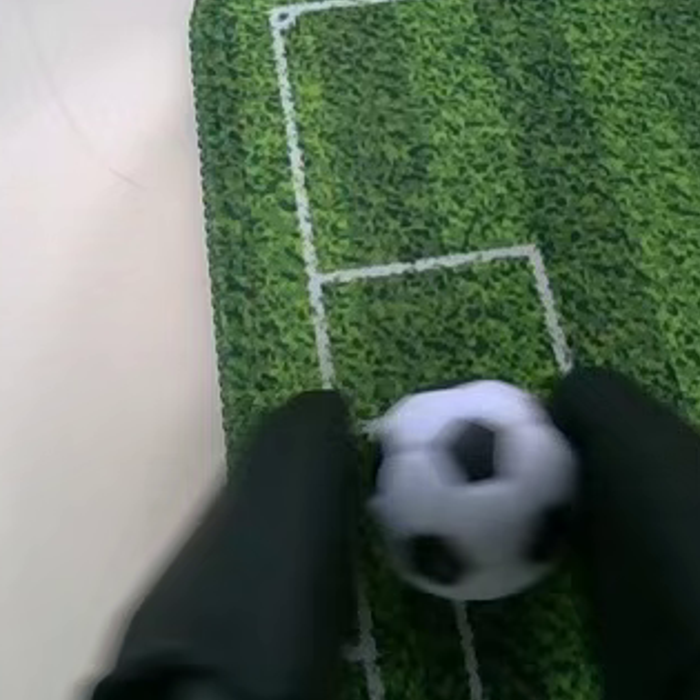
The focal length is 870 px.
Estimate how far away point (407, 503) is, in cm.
8.5
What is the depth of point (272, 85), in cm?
12.5
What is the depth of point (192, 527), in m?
0.07
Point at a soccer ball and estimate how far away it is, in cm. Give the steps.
Position in the image: (474, 485)
Edges: (474, 383), (474, 601)
Span in the image = 601 - 383 = 218 px
Physical span ~ 2.2 cm
Distance from the camera = focal length * physical span / span in the image = 870 * 2.2 / 218 = 8.8 cm
